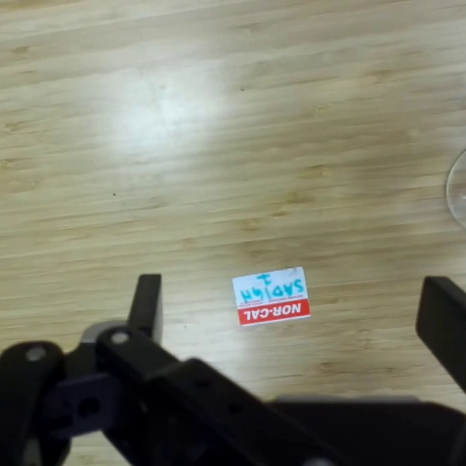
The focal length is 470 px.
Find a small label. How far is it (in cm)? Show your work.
Position in the image: (272, 292)
Edge pixels: (236, 302), (306, 291)
Apparent size = sqrt((306 - 236)**2 + (302 - 291)**2) = 71 px
Physical size ~ 5.1 cm
Distance = focal length * physical size / apparent size = 470 * 5.1 / 71 = 33.8 cm
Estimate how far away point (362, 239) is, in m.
0.325
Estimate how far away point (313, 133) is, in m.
0.312
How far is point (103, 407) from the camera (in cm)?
11.5
